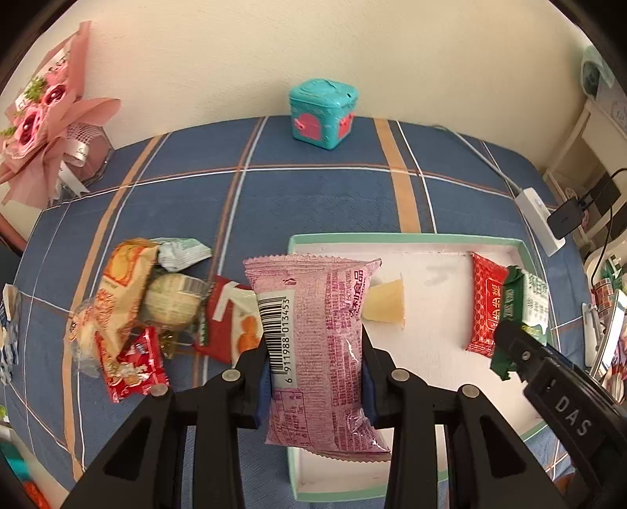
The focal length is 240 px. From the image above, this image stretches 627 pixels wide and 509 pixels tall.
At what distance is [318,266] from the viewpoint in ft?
0.344

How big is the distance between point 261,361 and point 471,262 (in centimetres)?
27.8

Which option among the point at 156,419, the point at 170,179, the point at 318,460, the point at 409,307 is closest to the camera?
the point at 156,419

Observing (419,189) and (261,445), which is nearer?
(261,445)

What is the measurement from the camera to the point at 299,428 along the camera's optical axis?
8.6cm

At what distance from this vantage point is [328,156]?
33.8cm

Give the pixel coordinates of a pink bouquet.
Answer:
(47, 125)

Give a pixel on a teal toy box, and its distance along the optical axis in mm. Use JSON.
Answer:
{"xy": [323, 114], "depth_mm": 294}

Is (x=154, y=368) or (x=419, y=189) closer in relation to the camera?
(x=154, y=368)

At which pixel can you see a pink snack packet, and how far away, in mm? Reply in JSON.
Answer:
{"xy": [321, 313], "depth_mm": 92}

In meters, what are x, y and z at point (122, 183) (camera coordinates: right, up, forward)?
(-0.389, 0.173, 0.353)

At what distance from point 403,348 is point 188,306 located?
0.713 feet

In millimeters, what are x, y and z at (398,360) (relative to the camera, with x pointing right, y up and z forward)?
(86, -92, 216)

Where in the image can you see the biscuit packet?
(533,297)

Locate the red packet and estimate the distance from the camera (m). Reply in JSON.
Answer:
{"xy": [486, 305], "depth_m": 0.215}

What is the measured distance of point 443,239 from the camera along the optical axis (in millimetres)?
254

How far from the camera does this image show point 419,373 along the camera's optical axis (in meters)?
0.209

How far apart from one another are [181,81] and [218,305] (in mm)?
443

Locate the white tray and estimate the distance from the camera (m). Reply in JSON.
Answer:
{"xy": [392, 237], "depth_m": 0.257}

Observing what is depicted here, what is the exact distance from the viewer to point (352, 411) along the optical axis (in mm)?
84

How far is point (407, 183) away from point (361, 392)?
30.6 cm

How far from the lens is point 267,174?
32.4 cm

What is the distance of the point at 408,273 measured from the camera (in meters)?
0.254
